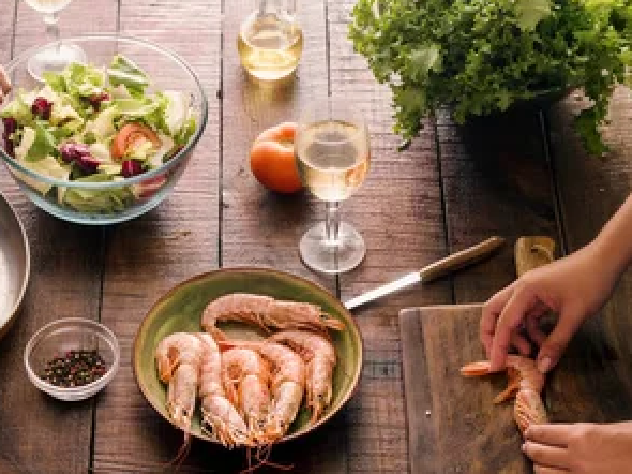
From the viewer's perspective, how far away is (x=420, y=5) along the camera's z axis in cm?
183

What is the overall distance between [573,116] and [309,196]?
16.8 inches

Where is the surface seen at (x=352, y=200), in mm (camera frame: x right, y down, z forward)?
(51, -51, 1884)

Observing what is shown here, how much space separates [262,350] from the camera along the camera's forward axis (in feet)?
5.49

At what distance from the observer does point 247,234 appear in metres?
1.83

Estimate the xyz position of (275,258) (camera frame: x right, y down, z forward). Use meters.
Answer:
(-0.05, 0.03, 1.80)

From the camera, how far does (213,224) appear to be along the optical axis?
1.85 m

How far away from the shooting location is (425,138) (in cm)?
197

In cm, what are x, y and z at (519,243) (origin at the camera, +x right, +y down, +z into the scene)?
(27, 1, 179)

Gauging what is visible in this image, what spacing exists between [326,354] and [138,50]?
24.0 inches

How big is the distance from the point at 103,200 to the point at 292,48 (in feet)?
1.35

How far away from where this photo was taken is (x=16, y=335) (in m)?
1.69

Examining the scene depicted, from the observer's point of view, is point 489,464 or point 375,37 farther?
point 375,37

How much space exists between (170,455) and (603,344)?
56 centimetres

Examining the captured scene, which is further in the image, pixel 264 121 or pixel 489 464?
pixel 264 121

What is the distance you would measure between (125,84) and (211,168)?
17 centimetres

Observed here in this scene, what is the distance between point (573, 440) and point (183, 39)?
0.92 metres

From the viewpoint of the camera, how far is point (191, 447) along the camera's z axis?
5.20ft

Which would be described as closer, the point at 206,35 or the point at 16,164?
the point at 16,164

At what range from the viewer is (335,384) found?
1643 millimetres

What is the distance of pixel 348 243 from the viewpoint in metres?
1.81
